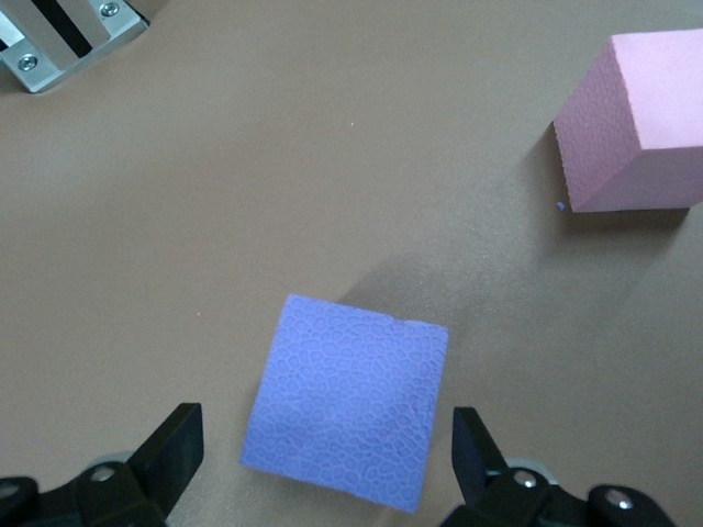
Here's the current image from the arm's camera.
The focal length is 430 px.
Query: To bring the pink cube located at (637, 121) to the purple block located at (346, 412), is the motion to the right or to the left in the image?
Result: left
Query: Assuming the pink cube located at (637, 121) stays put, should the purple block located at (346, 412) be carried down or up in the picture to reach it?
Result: up
